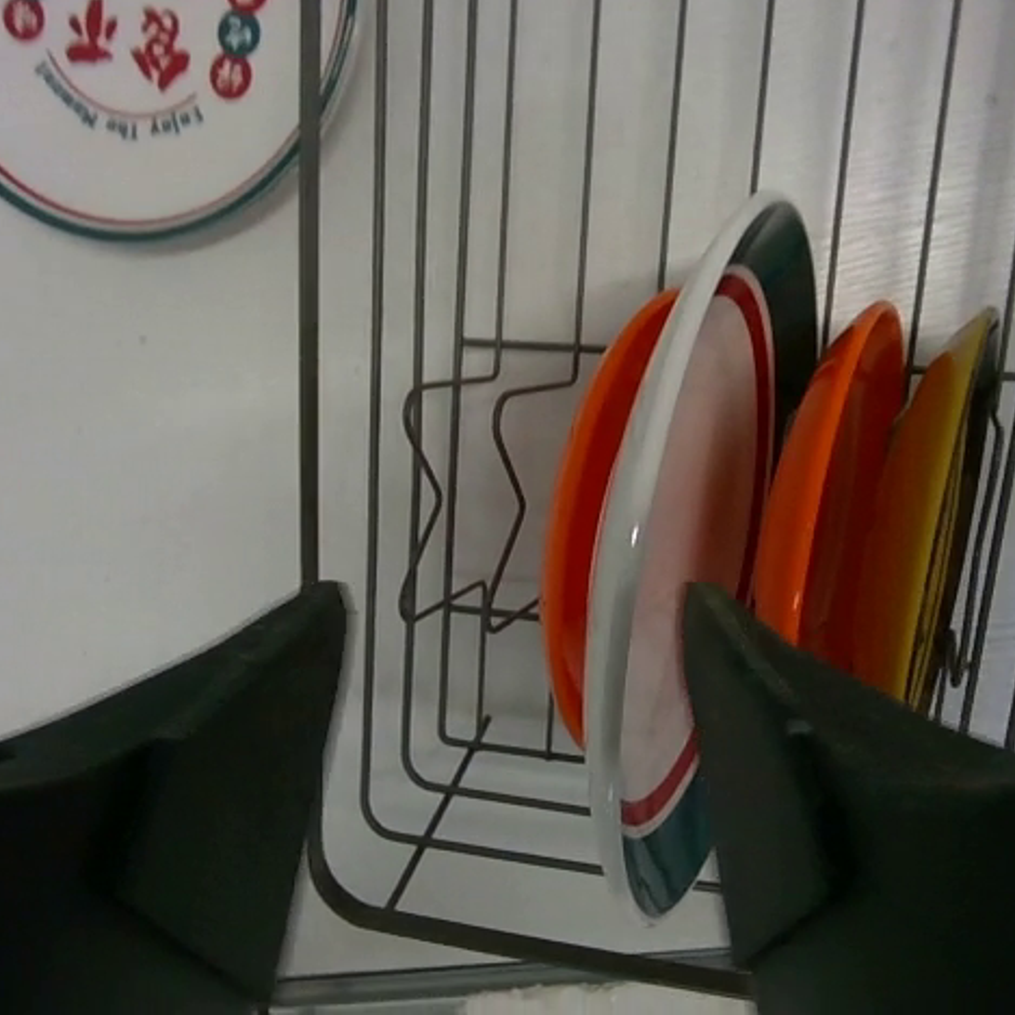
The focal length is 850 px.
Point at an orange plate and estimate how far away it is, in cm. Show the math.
Location: (596, 431)
Edge pixels: (553, 693), (630, 320)
Apparent size = sqrt((630 - 553)**2 + (693 - 320)**2) = 381 px
Actual size ~ 10.0 cm
Depth = focal length * actual size / apparent size = 850 * 10.0 / 381 = 22.3 cm
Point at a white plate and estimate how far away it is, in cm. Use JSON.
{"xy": [126, 107], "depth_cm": 34.0}
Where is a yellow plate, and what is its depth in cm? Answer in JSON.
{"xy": [914, 555], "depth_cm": 19.1}
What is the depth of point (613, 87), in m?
0.317
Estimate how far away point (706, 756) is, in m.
0.127
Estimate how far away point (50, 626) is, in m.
0.410
